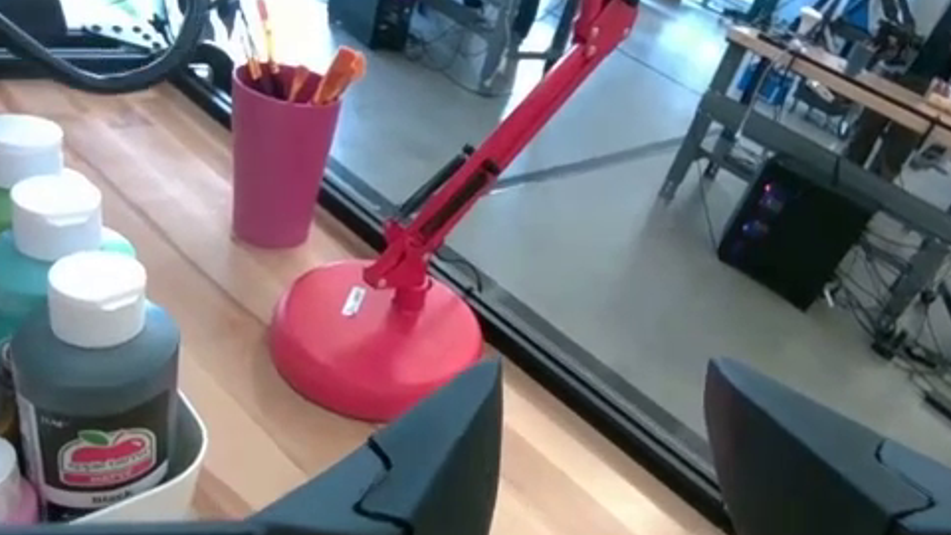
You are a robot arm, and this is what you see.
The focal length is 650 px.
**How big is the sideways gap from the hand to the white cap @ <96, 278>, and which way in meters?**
0.163 left

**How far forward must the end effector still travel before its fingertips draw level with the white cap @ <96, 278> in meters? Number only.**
0.101

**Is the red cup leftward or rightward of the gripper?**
left

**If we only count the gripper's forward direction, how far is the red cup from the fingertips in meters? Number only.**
0.376

